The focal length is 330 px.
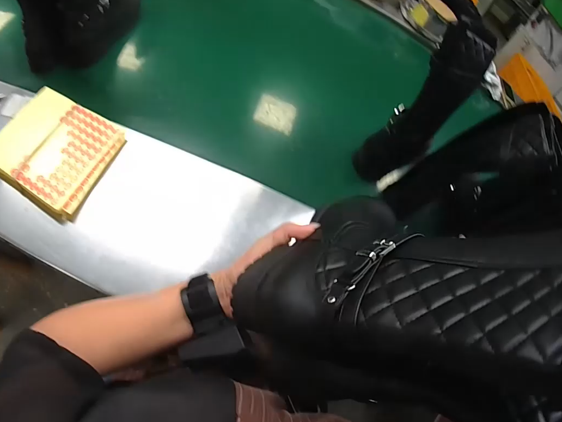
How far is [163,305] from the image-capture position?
309mm

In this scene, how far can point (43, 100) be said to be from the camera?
405mm

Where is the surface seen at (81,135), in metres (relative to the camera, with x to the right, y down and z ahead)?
(-0.282, -0.112, 0.410)

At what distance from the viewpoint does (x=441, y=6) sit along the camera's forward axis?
3.085 feet

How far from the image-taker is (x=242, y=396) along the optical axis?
0.243 metres

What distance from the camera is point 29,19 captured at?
1.221 ft

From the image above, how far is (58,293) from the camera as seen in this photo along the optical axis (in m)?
0.944

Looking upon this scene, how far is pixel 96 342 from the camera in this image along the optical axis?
10.57 inches

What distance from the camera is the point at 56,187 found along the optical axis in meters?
0.370

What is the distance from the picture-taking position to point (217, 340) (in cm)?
29.3
